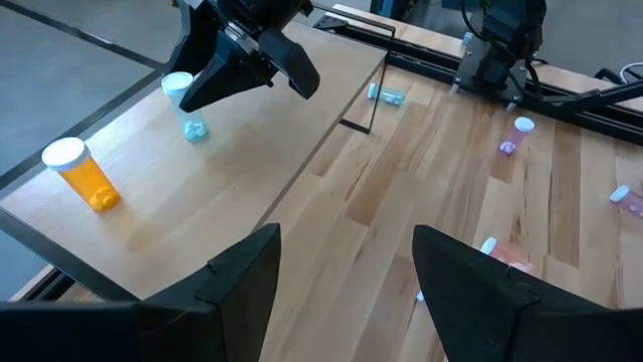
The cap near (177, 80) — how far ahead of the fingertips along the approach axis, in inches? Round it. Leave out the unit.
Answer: 8
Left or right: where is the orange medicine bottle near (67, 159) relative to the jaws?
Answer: left
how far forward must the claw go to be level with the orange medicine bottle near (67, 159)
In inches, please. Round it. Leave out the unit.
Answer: 5
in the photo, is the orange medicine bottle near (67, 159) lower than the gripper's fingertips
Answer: no
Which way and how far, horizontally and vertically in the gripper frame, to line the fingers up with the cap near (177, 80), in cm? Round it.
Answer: left by 14, up by 4
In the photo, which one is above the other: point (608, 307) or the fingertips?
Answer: the fingertips
